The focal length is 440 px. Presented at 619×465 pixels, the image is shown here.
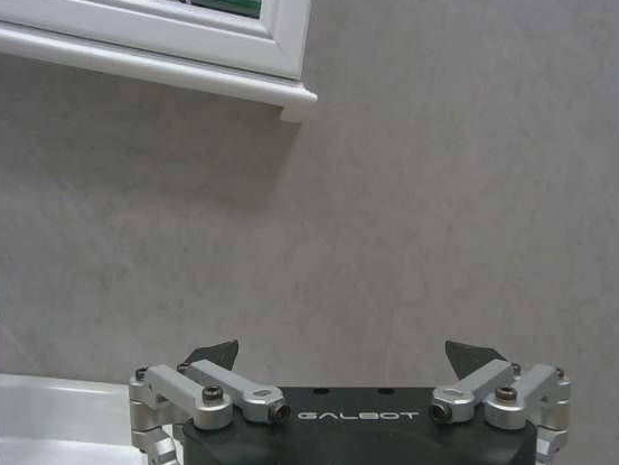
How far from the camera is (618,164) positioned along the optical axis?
610mm

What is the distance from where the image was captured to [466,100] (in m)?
0.581

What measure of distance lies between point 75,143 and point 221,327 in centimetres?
28.5

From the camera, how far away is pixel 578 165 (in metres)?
0.604

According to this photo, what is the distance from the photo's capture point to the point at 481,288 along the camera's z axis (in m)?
0.606

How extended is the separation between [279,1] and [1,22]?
0.257 m

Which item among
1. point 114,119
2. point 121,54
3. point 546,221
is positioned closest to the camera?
point 121,54

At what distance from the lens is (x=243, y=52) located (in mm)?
432

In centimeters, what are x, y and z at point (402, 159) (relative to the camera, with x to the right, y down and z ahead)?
(12.3, -9.6, 57.9)

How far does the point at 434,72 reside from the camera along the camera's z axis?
0.573 meters

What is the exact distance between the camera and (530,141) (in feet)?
1.951

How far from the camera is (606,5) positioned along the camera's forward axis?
0.590m

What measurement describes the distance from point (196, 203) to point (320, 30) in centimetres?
26.5

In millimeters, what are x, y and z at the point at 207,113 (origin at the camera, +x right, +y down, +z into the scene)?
(-125, -145, 542)

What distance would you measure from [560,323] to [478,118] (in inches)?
12.58

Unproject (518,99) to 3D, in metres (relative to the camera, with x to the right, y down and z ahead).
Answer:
(0.284, -0.181, 0.588)

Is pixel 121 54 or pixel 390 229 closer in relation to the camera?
pixel 121 54

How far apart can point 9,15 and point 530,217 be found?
639mm

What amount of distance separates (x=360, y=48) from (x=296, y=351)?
40.4 cm

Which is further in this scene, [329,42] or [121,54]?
[329,42]

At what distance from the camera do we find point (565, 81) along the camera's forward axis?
1.946 ft

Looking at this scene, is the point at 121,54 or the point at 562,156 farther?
the point at 562,156

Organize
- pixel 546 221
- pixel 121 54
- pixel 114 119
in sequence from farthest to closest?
pixel 546 221 → pixel 114 119 → pixel 121 54
